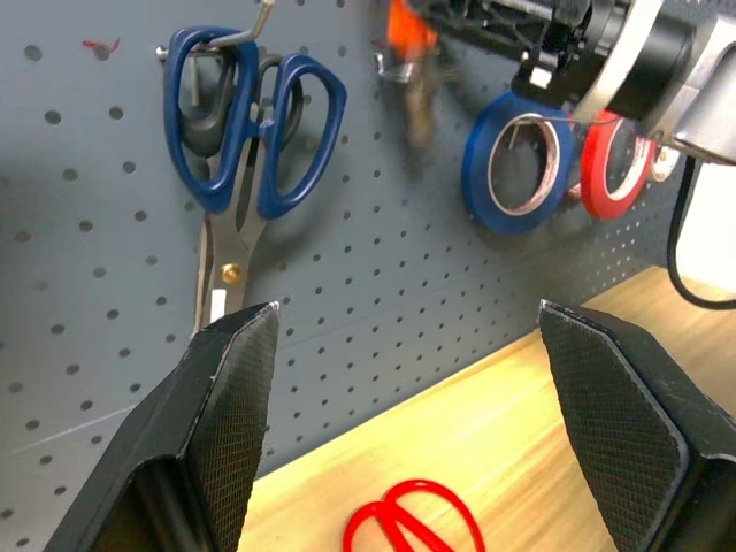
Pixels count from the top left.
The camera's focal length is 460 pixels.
Q1. Need depth of the surface at <445, 514> from the camera. Reply in plain English.
A1. It's roughly 29.7 cm from the lens.

Q2. From the camera, how far is the surface at <659, 423>? Reply in plain English.
A2. The depth is 6.3 cm.

Q3. Looking at this photo, what's the depth of the surface at <307, 246>? Reply in plain English.
A3. It's roughly 29.2 cm from the lens.

Q4. Distance of the surface at <190, 250> from the lens? Reply in plain English.
A4. That's 24.8 cm.

Q5. How far is the surface at <368, 32> from where the picture was taken? Reply in plain English.
A5. It's about 26.0 cm away.

Q6. How far is the surface at <190, 250> away from the surface at <445, 514>? Reply in plain English.
A6. That's roughly 23.2 cm.

Q7. Give the depth of the surface at <282, 482> relative to the camera. Reply in plain English.
A7. 31.9 cm, roughly.

Q8. how far is the surface at <368, 32> from the surface at <659, 423> in real life
Reply in plain English.
A8. About 25.8 cm apart.

